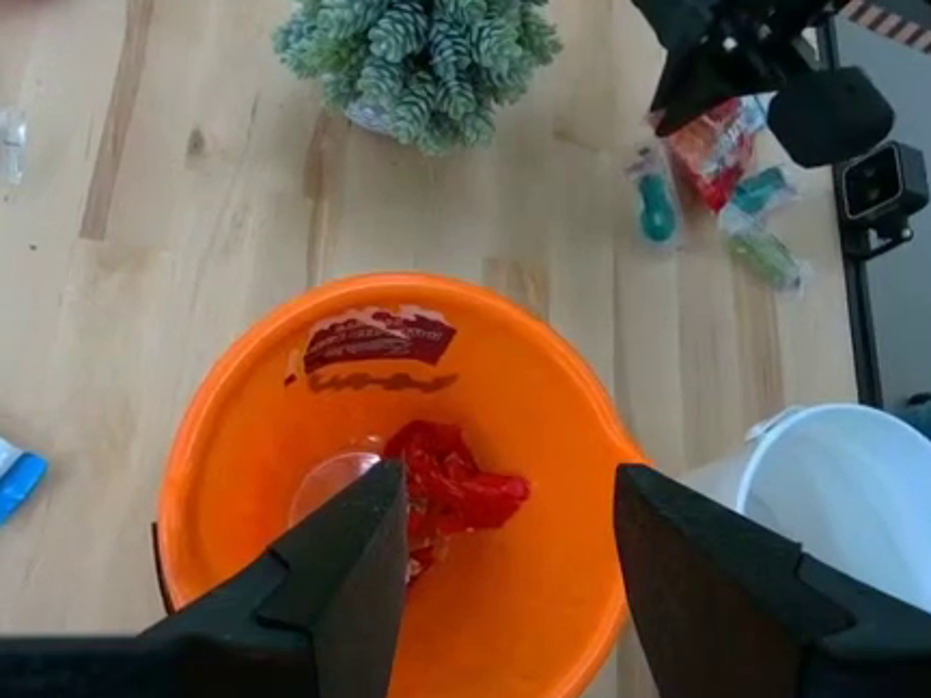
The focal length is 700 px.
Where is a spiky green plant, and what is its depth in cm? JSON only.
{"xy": [423, 48], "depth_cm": 32.4}
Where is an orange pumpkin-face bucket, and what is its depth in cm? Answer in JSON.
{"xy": [393, 350], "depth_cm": 29.3}
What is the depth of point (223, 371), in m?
0.230
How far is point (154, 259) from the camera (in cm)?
36.5
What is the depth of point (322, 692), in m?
0.059
